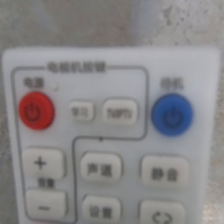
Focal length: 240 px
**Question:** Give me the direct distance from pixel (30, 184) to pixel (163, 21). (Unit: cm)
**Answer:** 6.4

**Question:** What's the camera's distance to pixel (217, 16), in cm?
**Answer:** 8.7

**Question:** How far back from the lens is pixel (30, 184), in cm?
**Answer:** 5.9

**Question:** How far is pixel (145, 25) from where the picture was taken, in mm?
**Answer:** 84

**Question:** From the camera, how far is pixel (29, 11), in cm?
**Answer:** 7.9

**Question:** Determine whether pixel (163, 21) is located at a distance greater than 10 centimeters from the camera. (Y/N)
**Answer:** N.

